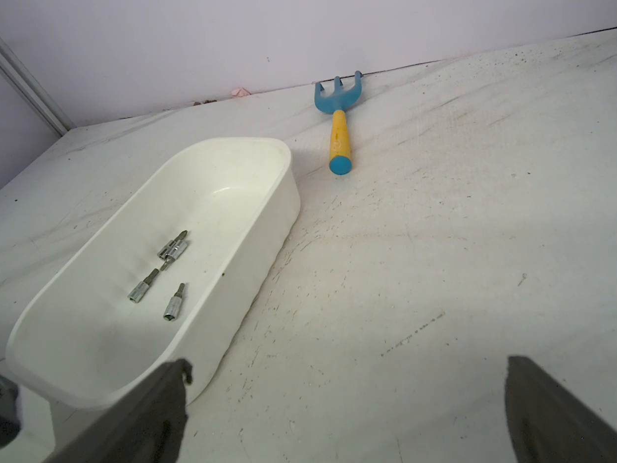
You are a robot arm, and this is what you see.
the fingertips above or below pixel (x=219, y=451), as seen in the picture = Above.
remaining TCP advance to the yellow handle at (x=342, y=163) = 282 mm.
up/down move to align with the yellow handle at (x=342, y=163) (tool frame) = Down by 56 mm.
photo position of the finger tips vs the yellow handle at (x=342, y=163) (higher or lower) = Lower.
